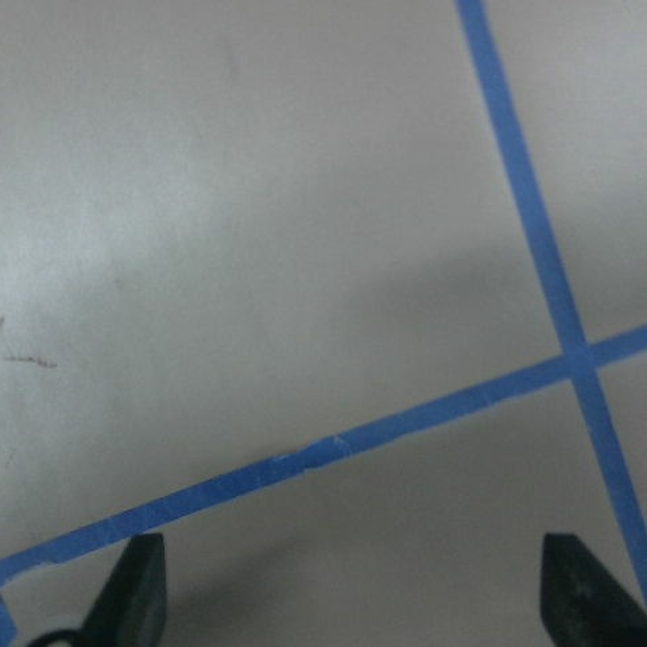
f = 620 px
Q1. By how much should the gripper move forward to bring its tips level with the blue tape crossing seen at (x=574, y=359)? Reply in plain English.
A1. Roughly 0.078 m ahead of the tips.

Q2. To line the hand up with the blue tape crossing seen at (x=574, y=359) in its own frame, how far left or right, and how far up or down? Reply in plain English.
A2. Go 0.089 m right and 0.037 m up.

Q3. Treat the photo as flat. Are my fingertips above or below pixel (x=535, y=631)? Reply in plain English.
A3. The fingertips appear above pixel (x=535, y=631) in the photo.

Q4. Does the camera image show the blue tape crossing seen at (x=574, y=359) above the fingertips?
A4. Yes.

